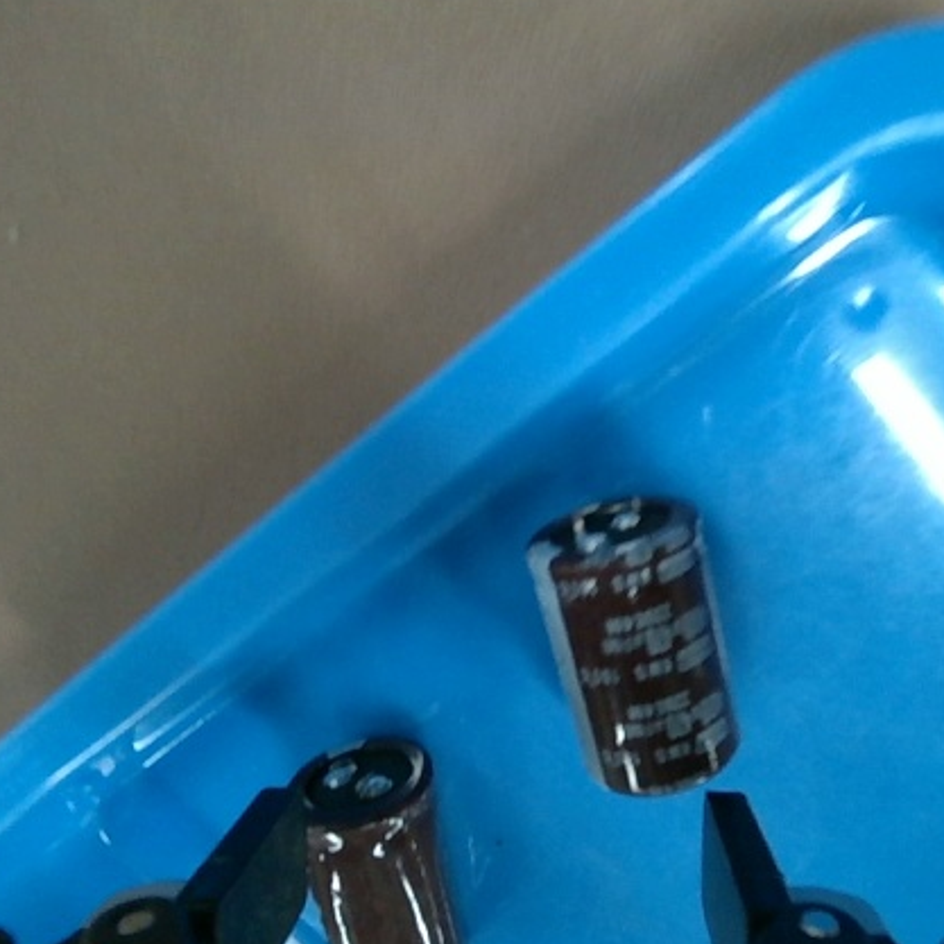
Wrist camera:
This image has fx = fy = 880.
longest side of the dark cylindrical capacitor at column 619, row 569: 5.0 centimetres
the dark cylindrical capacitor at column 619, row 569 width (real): 2.8 centimetres
